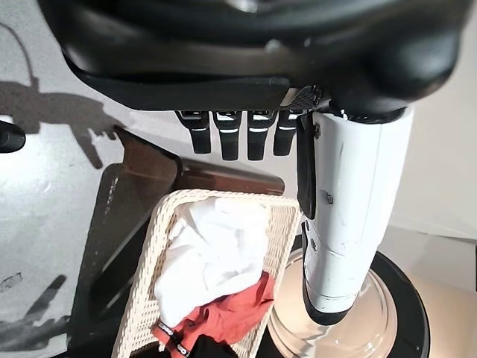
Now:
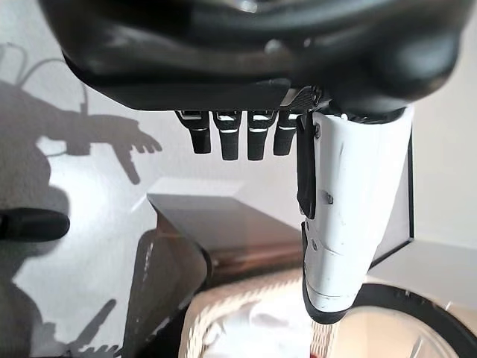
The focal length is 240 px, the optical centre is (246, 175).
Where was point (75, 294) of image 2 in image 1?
[31, 215]
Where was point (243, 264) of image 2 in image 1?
[211, 172]
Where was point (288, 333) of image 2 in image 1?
[247, 232]
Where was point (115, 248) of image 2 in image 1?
[77, 176]
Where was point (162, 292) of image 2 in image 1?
[124, 229]
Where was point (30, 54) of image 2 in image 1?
out of view
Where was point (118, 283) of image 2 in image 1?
[78, 212]
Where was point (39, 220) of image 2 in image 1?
out of view
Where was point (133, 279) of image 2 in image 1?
[95, 210]
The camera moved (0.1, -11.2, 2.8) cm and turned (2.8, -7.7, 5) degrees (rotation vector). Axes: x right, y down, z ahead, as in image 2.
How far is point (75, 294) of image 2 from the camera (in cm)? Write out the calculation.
Match in image 1: (31, 215)
Lens distortion: small
Corrected for the turn = (31, 215) rotated by (-2.8, 7.7, -5) degrees = (86, 238)
Disparity in y = 238 - 294 = -56 px
Pixels from centre = 238 - 175 = 63 px
Depth = (focal length × move down - pixels from centre × move ahead) / disparity = (240 × (-11.2) - 63 × 2.8) / (-56) = (-2688 - 176.4) / (-56) = -2864.4 / (-56) = 51.1 cm
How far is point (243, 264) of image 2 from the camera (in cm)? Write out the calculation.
Match in image 1: (211, 172)
Lens distortion: small
Corrected for the turn = (211, 172) rotated by (-2.8, 7.7, -5) degrees = (244, 185)
Disparity in y = 185 - 264 = -79 px
Pixels from centre = 185 - 175 = 10 px
Depth = (focal length × move down - pixels from centre × move ahead) / disparity = (240 × (-11.2) - 10 × 2.8) / (-79) = (-2688 - 28) / (-79) = -2716 / (-79) = 34.4 cm
